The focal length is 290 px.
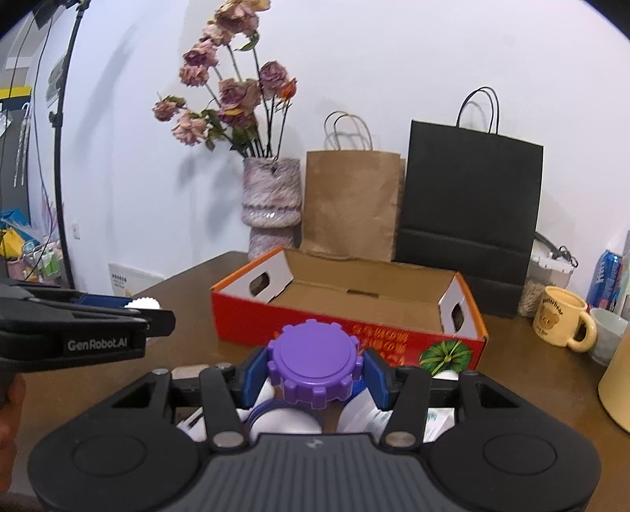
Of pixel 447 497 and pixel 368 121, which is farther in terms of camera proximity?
pixel 368 121

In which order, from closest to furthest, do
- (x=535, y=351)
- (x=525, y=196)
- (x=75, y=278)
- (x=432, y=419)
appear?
1. (x=432, y=419)
2. (x=535, y=351)
3. (x=525, y=196)
4. (x=75, y=278)

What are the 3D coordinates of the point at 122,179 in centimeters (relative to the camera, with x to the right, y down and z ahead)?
(-75.8, -41.2, 90.9)

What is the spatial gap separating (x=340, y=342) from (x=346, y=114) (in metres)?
0.562

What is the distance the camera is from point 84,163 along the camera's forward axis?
38.95 inches

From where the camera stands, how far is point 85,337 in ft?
0.294

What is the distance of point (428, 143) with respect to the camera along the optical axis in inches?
17.60

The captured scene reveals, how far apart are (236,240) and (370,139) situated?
450 millimetres

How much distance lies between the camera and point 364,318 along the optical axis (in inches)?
18.13

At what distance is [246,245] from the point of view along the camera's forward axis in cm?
79.0

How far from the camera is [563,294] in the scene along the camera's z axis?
16.15 inches

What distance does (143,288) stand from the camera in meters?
1.037

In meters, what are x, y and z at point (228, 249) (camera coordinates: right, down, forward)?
(-0.254, -0.103, 0.819)

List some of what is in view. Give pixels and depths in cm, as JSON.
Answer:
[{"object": "purple-lidded jar", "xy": [315, 364], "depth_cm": 13.7}]

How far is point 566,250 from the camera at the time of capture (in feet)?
1.361

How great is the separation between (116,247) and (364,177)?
108.5cm

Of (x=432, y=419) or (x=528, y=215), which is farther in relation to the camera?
(x=528, y=215)

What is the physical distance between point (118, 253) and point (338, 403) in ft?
3.930
